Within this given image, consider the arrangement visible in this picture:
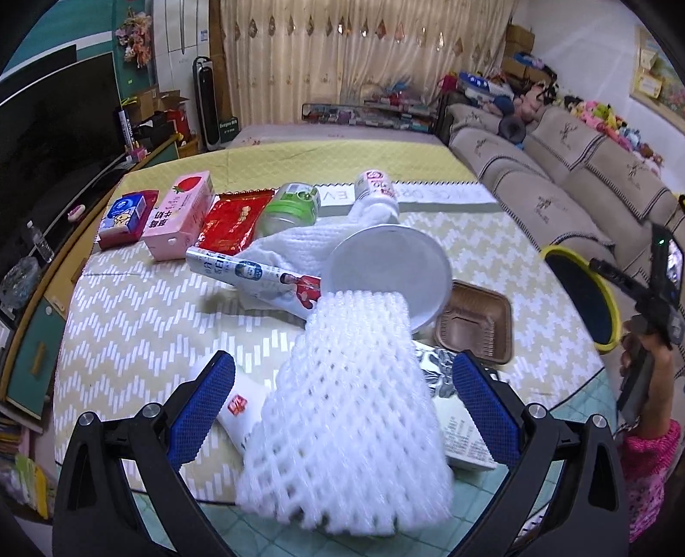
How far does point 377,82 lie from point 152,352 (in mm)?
2998

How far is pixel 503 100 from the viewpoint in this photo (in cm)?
157.9

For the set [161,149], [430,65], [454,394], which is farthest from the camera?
[430,65]

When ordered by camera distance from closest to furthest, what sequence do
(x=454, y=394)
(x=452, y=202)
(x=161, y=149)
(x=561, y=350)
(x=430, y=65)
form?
(x=454, y=394)
(x=561, y=350)
(x=452, y=202)
(x=161, y=149)
(x=430, y=65)

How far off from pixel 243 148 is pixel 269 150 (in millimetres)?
46

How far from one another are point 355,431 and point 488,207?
38.8 cm

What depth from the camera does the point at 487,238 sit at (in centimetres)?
31.7

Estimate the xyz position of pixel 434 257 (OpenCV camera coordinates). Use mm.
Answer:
(63, -15, 176)

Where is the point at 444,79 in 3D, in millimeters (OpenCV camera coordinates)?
(1037, -2009, 1975)

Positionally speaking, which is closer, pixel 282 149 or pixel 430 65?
pixel 282 149

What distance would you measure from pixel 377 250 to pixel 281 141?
205.1 centimetres

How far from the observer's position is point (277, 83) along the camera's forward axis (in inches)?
83.70

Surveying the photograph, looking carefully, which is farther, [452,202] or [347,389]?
[452,202]

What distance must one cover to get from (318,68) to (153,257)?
9.277 ft

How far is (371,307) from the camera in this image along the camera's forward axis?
0.538ft

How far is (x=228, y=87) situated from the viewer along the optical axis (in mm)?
2030

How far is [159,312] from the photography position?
20.6 cm

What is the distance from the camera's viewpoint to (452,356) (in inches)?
6.73

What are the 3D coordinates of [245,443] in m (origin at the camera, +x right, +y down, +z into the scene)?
(-0.051, 0.086, 0.113)

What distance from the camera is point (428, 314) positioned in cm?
19.5

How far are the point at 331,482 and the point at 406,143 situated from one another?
49.9 cm

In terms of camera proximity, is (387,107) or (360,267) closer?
(360,267)

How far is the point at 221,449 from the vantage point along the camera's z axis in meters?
0.14
